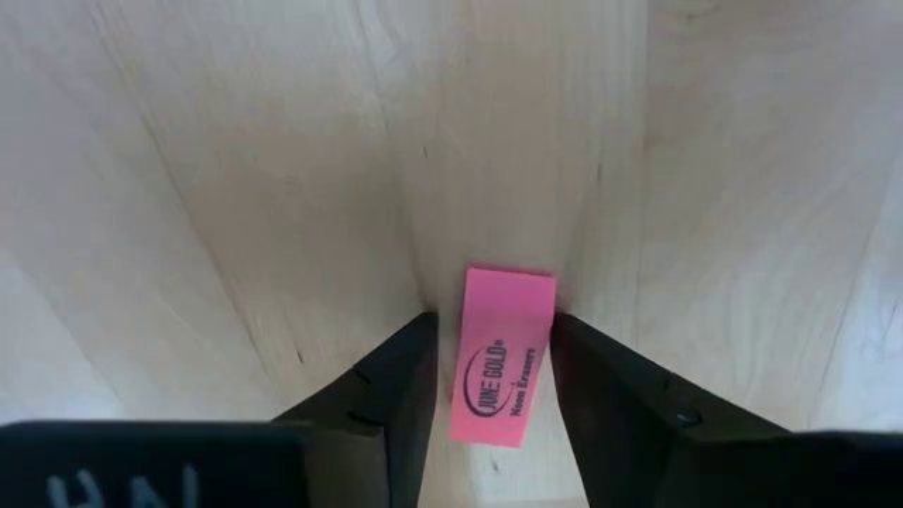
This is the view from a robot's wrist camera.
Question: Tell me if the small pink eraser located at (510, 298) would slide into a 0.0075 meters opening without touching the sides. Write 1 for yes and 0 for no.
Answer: 0

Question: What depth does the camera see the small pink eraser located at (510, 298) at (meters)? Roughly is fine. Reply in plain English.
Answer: From where the picture was taken, the small pink eraser located at (510, 298) is about 0.10 meters away.

